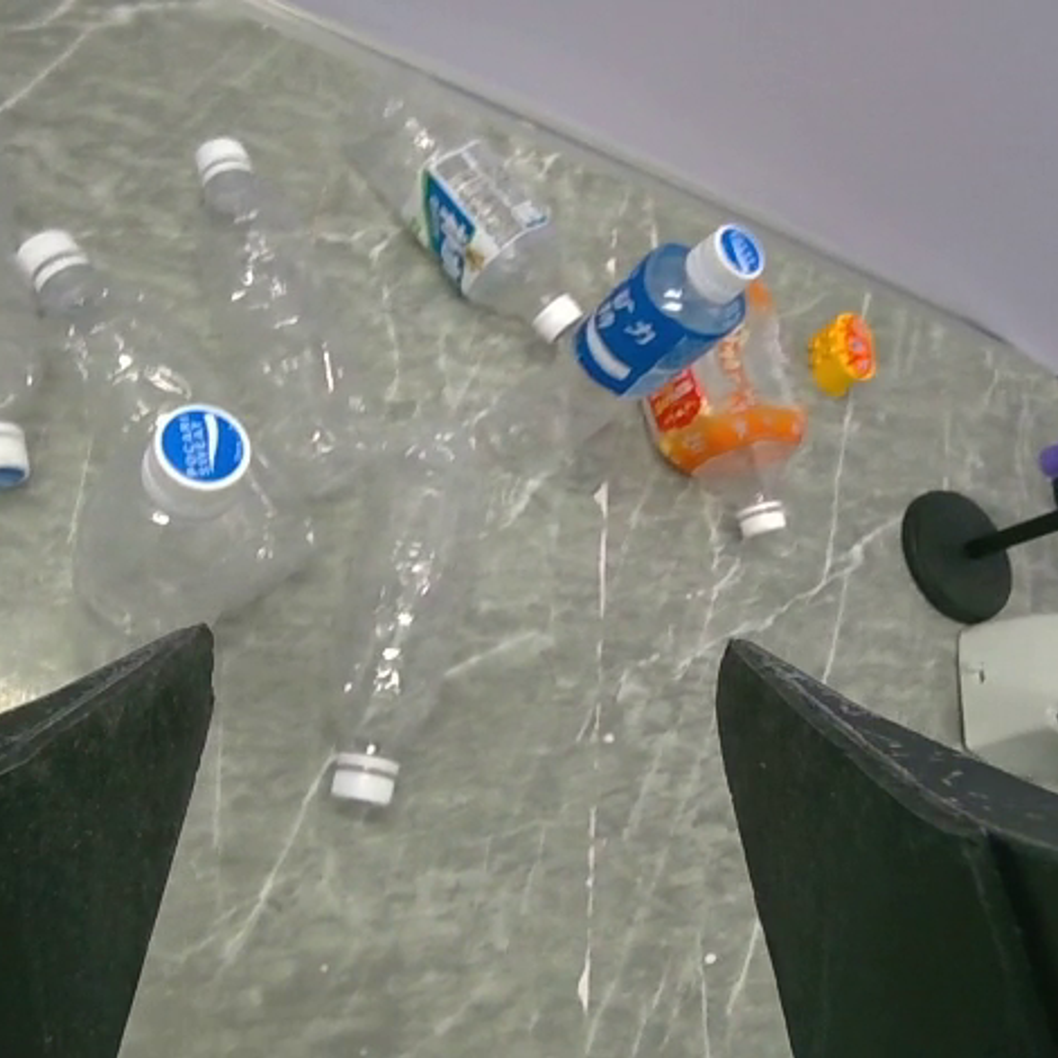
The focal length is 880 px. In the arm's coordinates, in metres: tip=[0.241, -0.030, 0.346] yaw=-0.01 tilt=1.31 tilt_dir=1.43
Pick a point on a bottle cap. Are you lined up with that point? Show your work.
Bottle cap: pixel (43, 253)
Where the gripper would land if lowered straight down: (186, 818)
Gap right in the picture ≈ -0.115 m
Gap up in the picture ≈ 0.263 m
Picture right, in the arm's axes = (cos(yaw), sin(yaw)) = (cos(-0.01), sin(-0.01)) = (1.000, -0.010)
Picture up, in the arm's axes = (-sin(yaw), cos(yaw)) = (0.010, 1.000)
Move = gap right * picture right + gap up * picture up = -0.115 * (1.000, -0.010) + 0.263 * (0.010, 1.000) = (-0.112, 0.264) m
New position = tip + move = (0.241, -0.030) + (-0.112, 0.264) = (0.129, 0.234) m
Distance to move = sqrt((-0.112)^2 + 0.264^2) = 0.287 m
Lined up (within 0.02 m)? 0.287 >= 0.02, so no
